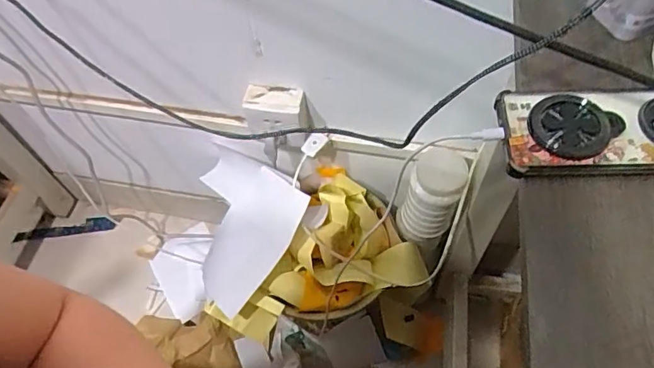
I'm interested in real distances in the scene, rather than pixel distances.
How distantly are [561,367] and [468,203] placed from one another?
42.2cm

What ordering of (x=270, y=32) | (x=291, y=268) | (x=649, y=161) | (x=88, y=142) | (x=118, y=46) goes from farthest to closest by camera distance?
(x=88, y=142) → (x=291, y=268) → (x=118, y=46) → (x=270, y=32) → (x=649, y=161)

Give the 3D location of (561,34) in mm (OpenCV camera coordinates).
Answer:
(157, -100, 332)

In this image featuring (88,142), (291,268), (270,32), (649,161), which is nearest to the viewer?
(649,161)

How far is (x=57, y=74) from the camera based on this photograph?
806 mm

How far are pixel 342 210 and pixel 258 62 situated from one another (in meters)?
0.27

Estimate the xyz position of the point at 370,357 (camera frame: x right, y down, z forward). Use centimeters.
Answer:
(8.7, 34.7, 99.3)

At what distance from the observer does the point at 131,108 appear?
832 millimetres

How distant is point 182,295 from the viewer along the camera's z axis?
1071mm

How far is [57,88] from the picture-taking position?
0.83 meters

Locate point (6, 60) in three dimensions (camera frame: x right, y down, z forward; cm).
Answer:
(-50.8, -19.5, 78.8)

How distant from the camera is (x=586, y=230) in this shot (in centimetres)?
35.1

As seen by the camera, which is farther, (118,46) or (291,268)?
(291,268)

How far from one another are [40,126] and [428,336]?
85.6cm

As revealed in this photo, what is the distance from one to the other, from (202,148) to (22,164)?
1.427ft

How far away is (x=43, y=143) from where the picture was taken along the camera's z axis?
1004mm

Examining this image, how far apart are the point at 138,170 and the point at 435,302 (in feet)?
2.18

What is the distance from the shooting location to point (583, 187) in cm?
36.5

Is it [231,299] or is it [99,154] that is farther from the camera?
[99,154]

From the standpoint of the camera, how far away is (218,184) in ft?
2.90

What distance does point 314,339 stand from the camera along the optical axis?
1000 mm

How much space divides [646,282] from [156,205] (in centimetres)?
101.8
